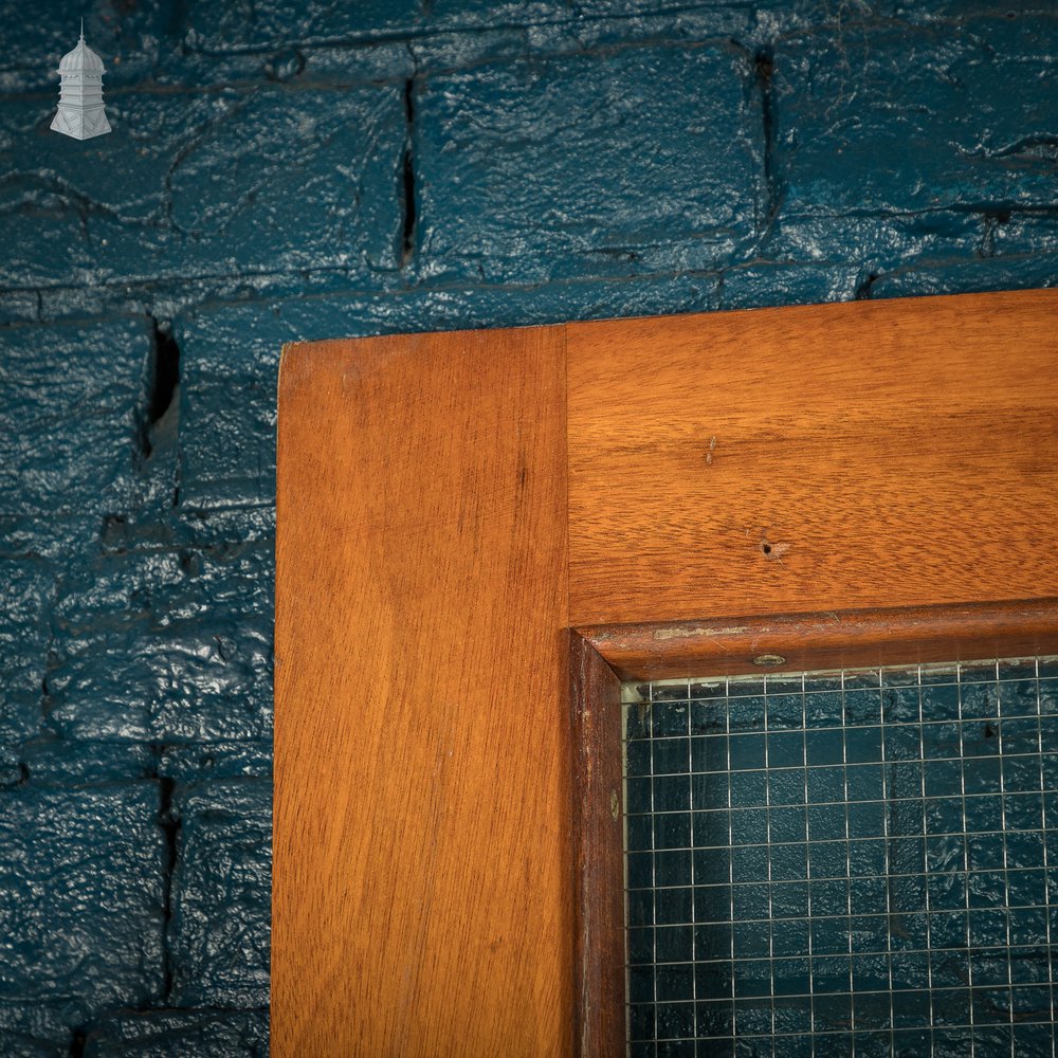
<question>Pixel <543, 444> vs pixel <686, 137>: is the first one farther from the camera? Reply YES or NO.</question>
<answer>NO</answer>
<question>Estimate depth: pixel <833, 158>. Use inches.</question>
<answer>Pixel <833, 158> is at a depth of 27.5 inches.</answer>
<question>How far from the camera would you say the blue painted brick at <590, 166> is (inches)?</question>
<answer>From where the picture was taken, the blue painted brick at <590, 166> is about 27.9 inches away.</answer>
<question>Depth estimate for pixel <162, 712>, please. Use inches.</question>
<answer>Pixel <162, 712> appears at a camera distance of 27.2 inches.</answer>
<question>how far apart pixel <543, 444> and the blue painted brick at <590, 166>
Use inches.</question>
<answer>The Euclidean distance from pixel <543, 444> to the blue painted brick at <590, 166> measures 5.7 inches.</answer>
